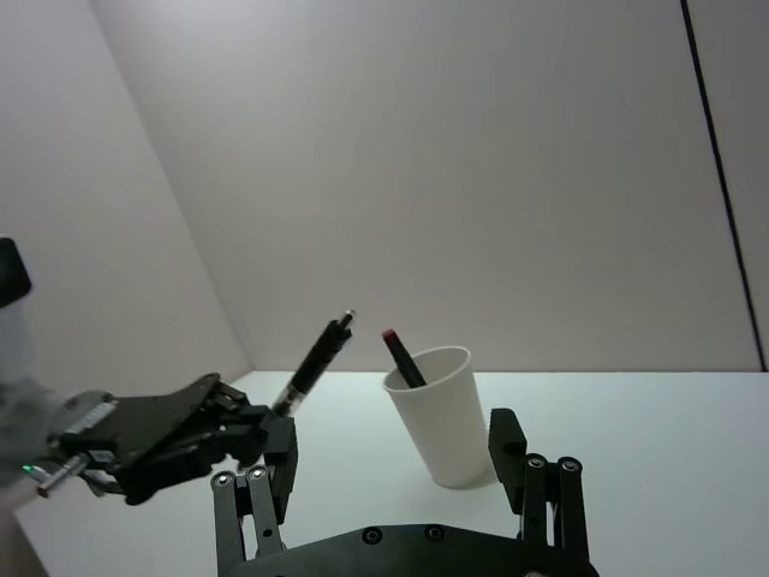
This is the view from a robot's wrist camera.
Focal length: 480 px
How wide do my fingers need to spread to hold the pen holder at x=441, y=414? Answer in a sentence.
Measured across, the pen holder at x=441, y=414 comes to 7.0 cm.
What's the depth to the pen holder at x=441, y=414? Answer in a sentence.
The camera is separated from the pen holder at x=441, y=414 by 41.7 cm.
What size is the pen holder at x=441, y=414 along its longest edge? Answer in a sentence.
Physically, the pen holder at x=441, y=414 is about 13.1 cm in length.
